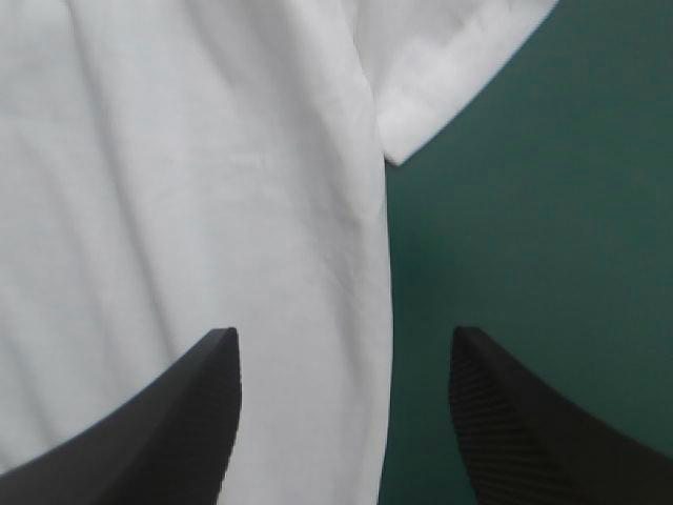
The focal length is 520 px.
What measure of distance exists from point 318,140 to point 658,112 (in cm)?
15.8

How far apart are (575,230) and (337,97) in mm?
128

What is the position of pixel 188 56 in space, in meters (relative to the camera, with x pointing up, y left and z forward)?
(0.084, 0.072, 0.256)

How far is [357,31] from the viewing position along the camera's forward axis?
0.249m

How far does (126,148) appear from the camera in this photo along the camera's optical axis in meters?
0.258

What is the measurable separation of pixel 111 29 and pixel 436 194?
17.8 cm

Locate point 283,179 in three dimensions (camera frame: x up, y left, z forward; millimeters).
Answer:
(24, 25, 254)

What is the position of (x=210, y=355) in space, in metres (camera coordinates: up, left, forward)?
(-0.025, 0.025, 0.103)

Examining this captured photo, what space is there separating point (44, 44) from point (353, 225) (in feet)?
0.586

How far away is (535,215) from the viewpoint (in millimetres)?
247

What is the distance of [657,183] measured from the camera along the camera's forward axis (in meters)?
0.242

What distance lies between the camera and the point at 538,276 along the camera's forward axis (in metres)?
0.247

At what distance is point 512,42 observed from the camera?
246 mm

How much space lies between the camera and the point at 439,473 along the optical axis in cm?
25.1

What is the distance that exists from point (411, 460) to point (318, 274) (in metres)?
0.100

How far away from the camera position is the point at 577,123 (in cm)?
24.5

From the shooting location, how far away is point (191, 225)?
25.7cm

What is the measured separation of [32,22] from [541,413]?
11.38 inches
